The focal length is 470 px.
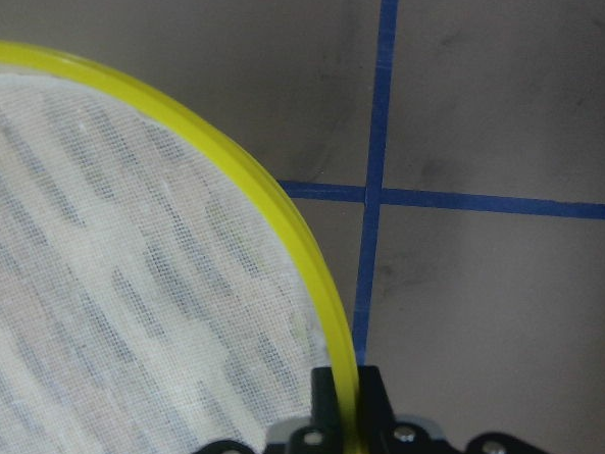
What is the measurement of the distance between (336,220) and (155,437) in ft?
0.537

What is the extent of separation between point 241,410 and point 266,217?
0.080m

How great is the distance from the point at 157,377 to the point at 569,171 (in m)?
0.268

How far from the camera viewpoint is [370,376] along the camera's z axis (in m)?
0.148

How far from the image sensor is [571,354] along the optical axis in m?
0.312

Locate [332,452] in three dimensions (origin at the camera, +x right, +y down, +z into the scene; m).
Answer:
(0.007, 0.051, 0.108)

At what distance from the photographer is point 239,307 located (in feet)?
0.533

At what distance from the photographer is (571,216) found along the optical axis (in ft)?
0.976

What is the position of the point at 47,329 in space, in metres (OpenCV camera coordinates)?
(-0.089, 0.036, 0.166)

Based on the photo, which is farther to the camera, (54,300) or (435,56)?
(435,56)

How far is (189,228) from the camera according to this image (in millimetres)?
160

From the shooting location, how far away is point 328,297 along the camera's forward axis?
0.425ft

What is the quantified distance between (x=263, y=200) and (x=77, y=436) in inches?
4.67

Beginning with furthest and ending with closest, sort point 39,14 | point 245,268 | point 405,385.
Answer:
point 405,385, point 39,14, point 245,268

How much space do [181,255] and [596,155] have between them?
0.876 feet

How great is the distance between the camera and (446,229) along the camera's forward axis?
296mm

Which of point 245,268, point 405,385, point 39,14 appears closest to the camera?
point 245,268

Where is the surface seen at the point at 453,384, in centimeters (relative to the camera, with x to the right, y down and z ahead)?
(10.0, 10.4, 31.2)

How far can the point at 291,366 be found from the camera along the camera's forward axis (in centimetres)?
16.2

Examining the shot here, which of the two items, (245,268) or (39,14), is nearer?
(245,268)

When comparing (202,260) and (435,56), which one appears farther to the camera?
(435,56)

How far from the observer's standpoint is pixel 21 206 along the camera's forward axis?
0.160m

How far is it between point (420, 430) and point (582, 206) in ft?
0.799
